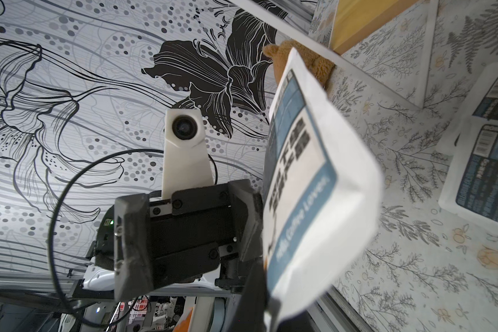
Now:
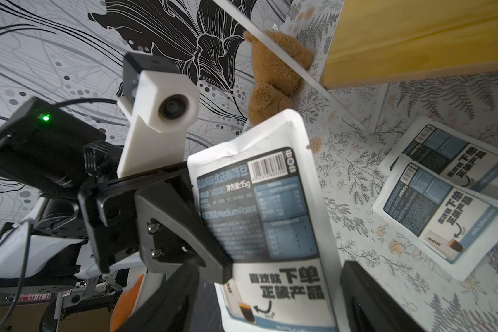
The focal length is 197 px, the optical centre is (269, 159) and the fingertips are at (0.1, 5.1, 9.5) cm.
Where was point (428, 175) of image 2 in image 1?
out of view
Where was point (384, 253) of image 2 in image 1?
[472, 269]
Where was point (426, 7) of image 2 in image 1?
out of view
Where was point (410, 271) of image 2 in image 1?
out of view
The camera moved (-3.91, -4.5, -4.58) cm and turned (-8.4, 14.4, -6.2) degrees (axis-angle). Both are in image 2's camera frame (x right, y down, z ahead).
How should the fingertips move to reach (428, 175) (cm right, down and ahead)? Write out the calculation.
Match in image 1: out of view, so can't triangulate
Depth ~ 25.0 cm
Right of the camera = (x - centre x) * depth / focal length = (428 - 269) * 25.0 / 197 = 20.2 cm
Down from the camera = (y - centre y) * depth / focal length = (175 - 159) * 25.0 / 197 = 2.0 cm
Offset = (right, down, depth) - fingertips = (20.2, 2.0, 25.0) - (0.1, 5.1, 9.5) = (20.1, -3.1, 15.5) cm
Between the fingers? no
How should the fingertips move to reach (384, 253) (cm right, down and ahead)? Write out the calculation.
Match in image 1: (472, 269)
Lens distortion: small, but non-square pixels can throw off triangulation
Depth ~ 29.0 cm
Right of the camera ~ 16.9 cm
Down from the camera ~ 12.9 cm
Offset = (right, down, depth) - fingertips = (16.9, 12.9, 29.0) - (0.1, 5.1, 9.5) = (16.8, 7.8, 19.5) cm
Between the fingers? no
